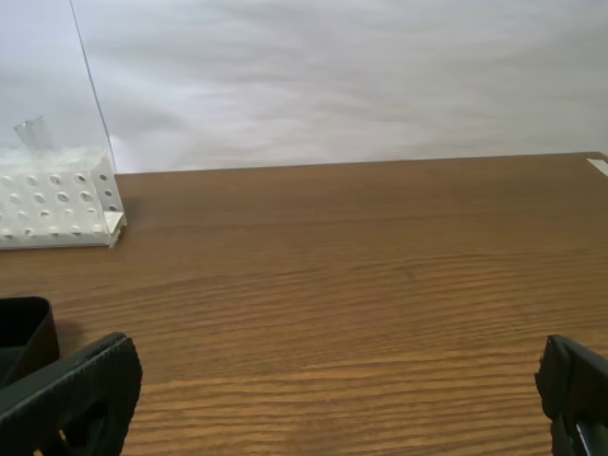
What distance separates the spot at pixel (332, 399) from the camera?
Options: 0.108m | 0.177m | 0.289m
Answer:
0.289m
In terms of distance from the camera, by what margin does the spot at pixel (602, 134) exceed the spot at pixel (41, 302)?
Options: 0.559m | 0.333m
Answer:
0.333m
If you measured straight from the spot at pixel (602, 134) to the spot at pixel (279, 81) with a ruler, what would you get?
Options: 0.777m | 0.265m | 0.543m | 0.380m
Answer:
0.543m
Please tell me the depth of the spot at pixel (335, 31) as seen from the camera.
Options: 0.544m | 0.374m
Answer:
0.544m
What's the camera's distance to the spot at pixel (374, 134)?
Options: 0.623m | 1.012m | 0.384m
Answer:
0.623m
